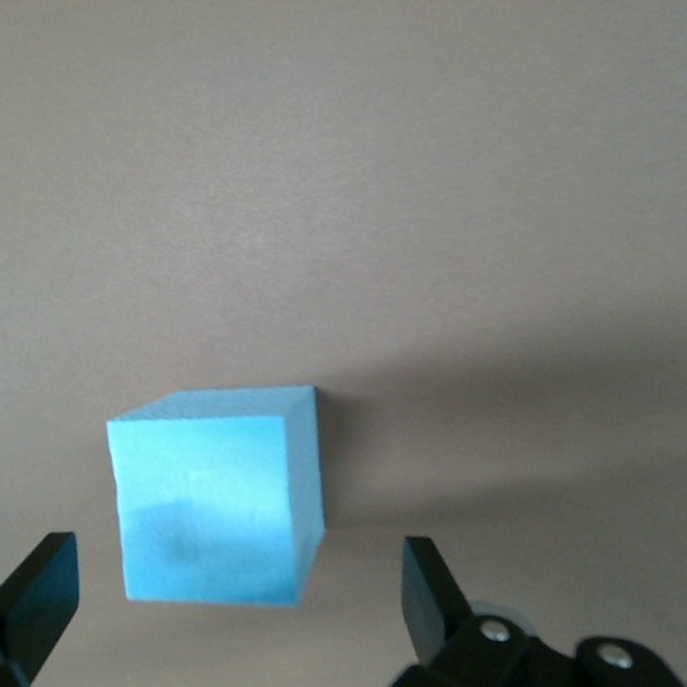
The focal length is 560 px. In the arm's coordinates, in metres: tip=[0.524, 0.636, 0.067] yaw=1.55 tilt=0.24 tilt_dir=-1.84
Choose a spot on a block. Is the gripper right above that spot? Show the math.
Block: pixel (218, 495)
Going straight down, the gripper lands at: (246, 544)
Gap right in the image ≈ -0.009 m
Gap up in the image ≈ 0.014 m
Image right, in the arm's axes = (cos(yaw), sin(yaw)) = (cos(1.55), sin(1.55)) = (0.021, 1.000)
Image up, in the arm's axes = (-sin(yaw), cos(yaw)) = (-1.000, 0.021)
Move = gap right × image right + gap up × image up = -0.009 × (0.021, 1.000) + 0.014 × (-1.000, 0.021) = (-0.014, -0.009) m
New position = tip + move = (0.524, 0.636) + (-0.014, -0.009) = (0.510, 0.627) m
Length of the move = √((-0.014)² + (-0.009)²) = 0.017 m
Lined up (within 0.02 m)? 0.017 < 0.02, so yes
